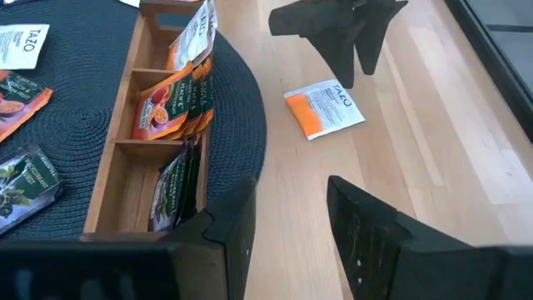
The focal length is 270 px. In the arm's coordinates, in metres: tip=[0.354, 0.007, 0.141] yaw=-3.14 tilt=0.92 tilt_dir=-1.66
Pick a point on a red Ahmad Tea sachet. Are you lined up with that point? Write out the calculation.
Red Ahmad Tea sachet: pixel (25, 96)
Spot straight below the gripper: (258, 258)
Offset right in the image: about -0.244 m
Offset up in the image: about 0.145 m
Image right, in the arm's axes = (cos(yaw), sin(yaw)) = (cos(-3.14), sin(-3.14)) = (-1.000, -0.002)
Image up, in the arm's axes = (-sin(yaw), cos(yaw)) = (0.002, -1.000)
Move = offset right * image right + offset up * image up = -0.244 * (-1.000, -0.002) + 0.145 * (0.002, -1.000) = (0.244, -0.145) m
Goal = tip + move = (0.354, 0.007) + (0.244, -0.145) = (0.598, -0.138) m
Distance to move = sqrt(0.244^2 + (-0.145)^2) = 0.284 m
Lined up (within 0.02 m)? 0.284 >= 0.02, so no
